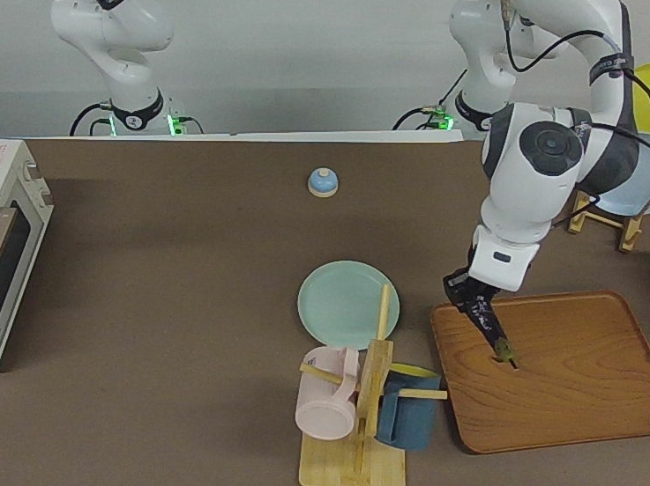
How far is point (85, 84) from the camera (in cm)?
182.6
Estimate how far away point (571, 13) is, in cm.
70.0
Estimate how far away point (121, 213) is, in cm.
111.2
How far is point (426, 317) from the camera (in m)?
0.986
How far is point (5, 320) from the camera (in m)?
0.913
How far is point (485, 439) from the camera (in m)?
0.856
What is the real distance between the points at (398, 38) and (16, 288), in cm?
135.1
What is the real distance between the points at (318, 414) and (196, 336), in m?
0.345
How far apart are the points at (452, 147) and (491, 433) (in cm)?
64.9
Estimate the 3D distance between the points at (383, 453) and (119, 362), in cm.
46.3
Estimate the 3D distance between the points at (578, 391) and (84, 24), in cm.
114.4
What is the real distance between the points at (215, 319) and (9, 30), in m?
1.293
